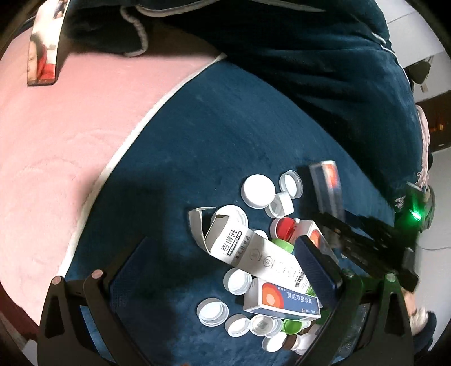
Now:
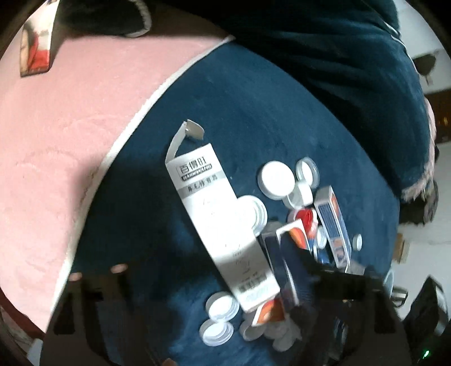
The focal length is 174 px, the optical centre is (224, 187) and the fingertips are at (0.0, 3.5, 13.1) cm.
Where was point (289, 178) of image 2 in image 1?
[270, 190]
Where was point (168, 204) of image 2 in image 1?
[160, 210]
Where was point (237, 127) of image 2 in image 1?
[223, 143]
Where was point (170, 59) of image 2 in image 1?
[164, 79]
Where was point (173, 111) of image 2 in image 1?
[165, 128]
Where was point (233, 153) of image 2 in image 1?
[218, 167]
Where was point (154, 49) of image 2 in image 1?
[150, 69]
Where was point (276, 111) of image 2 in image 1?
[262, 127]
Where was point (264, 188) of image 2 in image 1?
[246, 198]
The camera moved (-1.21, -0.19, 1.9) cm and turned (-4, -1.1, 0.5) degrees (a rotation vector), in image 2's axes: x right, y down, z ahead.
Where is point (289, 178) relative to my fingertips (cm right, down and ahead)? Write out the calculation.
Same point in image 1: (270, 190)
Lens distortion: too large to triangulate
Depth by eye ≈ 17.7 cm
Right of the camera ≈ 6.9 cm
Down from the camera ≈ -1.0 cm
Offset = (right, down, depth) - fingertips = (6.9, -1.0, 17.7) - (0.0, 3.5, 13.1) = (6.9, -4.5, 4.6) cm
Between the fingers? no
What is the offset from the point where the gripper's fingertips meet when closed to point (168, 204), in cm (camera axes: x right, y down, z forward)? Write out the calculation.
Same point in image 1: (160, 210)
Lens distortion: small
With the camera's turn undone = (160, 210) rotated by (4, 1.1, -0.5) degrees = (164, 198)
Disparity in y = 198 - 204 = -6 px, too small to triangulate
Depth by eye ≈ 13.7 cm
Right of the camera ≈ -4.6 cm
Down from the camera ≈ 1.4 cm
Offset = (right, down, depth) - fingertips = (-4.6, 1.4, 13.7) - (0.0, 3.5, 13.1) = (-4.6, -2.1, 0.6) cm
Between the fingers? no
